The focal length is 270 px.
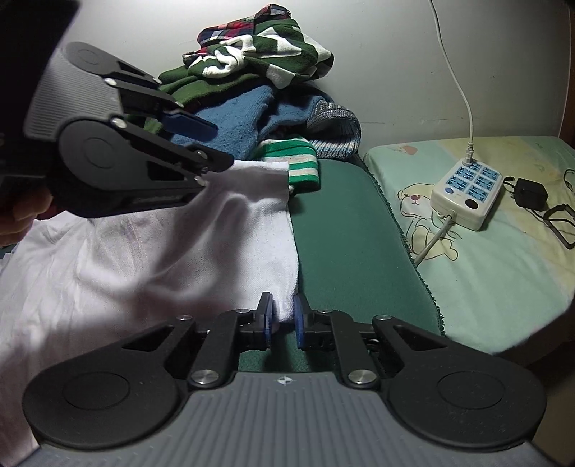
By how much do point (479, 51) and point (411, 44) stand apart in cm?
20.4

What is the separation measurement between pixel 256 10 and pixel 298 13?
0.253 feet

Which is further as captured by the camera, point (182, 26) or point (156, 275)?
point (182, 26)

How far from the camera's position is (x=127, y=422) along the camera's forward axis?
3.6 cm

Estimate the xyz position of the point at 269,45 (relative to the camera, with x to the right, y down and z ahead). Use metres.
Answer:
(-0.022, -0.237, 0.274)

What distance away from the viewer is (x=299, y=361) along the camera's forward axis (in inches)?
5.70

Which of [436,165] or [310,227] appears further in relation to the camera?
[436,165]

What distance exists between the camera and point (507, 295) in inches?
9.99

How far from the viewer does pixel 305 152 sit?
0.881 feet

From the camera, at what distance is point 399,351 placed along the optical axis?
0.066m

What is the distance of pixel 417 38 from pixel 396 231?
478 millimetres

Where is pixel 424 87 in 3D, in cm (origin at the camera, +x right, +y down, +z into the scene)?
(30.8, -32.8, 47.5)

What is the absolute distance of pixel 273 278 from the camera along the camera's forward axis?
0.172 metres

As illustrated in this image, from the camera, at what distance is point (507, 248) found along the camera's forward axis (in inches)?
11.84

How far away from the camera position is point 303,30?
1.290 ft

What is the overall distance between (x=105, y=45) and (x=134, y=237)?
468mm

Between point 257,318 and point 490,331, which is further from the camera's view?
point 490,331

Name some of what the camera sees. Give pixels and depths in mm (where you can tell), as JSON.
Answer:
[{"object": "adapter", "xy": [532, 192]}, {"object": "garment", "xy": [151, 259], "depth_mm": 202}, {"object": "power strip", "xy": [467, 194], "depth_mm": 349}, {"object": "bedsheet", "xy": [503, 273], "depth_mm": 277}, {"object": "wall", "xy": [395, 54], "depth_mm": 426}, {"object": "blanket", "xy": [356, 230], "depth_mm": 213}]
